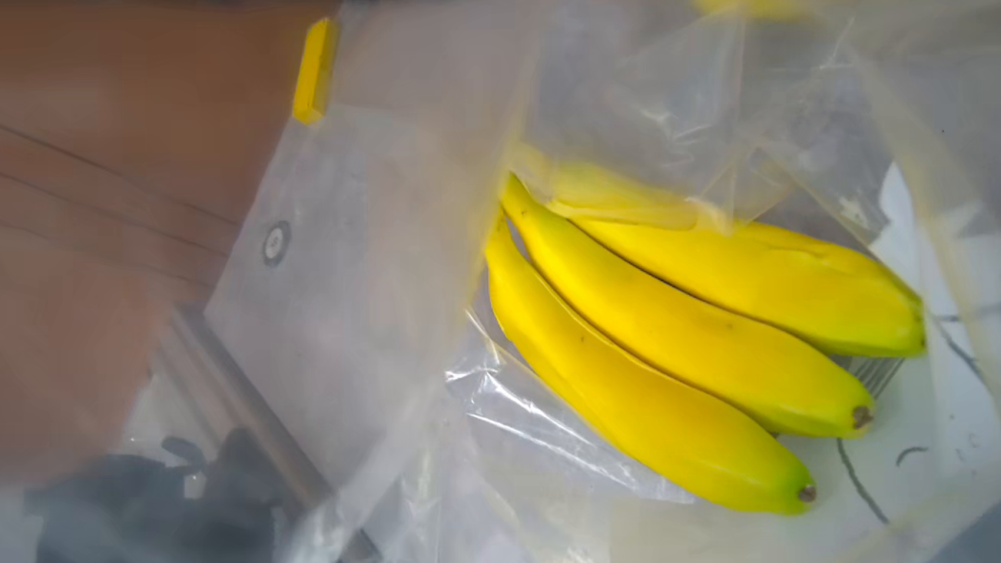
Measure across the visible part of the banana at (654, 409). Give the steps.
True size: about 14.2 cm
Edges: (488, 274), (782, 513)
Apparent size = sqrt((782 - 488)^2 + (513 - 274)^2) = 379 px
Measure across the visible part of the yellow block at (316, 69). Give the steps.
True size: about 9.5 cm
Edges: (305, 123), (327, 18)
Apparent size = sqrt((327 - 305)^2 + (123 - 18)^2) = 107 px
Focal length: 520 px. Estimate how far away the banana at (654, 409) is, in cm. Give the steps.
Distance from the camera = focal length * true size / apparent size = 520 * 14.2 / 379 = 19.5 cm
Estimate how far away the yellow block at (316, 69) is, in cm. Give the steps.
Distance from the camera = focal length * true size / apparent size = 520 * 9.5 / 107 = 46.2 cm
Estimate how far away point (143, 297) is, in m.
0.542
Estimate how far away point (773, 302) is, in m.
0.177
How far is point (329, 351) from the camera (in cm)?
38.7
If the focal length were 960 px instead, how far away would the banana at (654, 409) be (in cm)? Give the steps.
Distance from the camera = focal length * true size / apparent size = 960 * 14.2 / 379 = 36.0 cm
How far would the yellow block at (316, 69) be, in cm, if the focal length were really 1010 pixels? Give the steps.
Distance from the camera = focal length * true size / apparent size = 1010 * 9.5 / 107 = 89.7 cm
